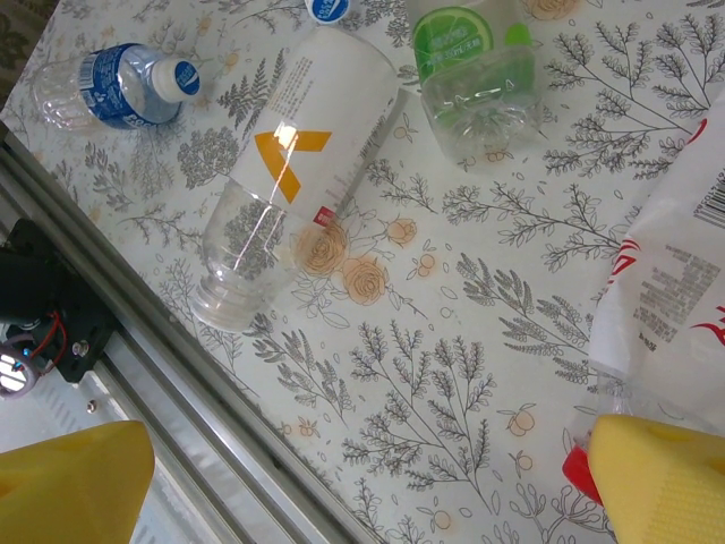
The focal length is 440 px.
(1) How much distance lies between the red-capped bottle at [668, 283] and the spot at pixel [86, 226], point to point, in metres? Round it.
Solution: 0.47 metres
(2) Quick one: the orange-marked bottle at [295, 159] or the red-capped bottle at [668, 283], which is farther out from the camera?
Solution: the orange-marked bottle
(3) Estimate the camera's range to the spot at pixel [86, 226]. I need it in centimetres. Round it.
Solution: 42 centimetres
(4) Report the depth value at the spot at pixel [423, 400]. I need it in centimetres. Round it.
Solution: 25 centimetres
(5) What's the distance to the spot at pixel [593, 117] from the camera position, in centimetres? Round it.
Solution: 23 centimetres
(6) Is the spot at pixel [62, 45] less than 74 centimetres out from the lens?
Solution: yep
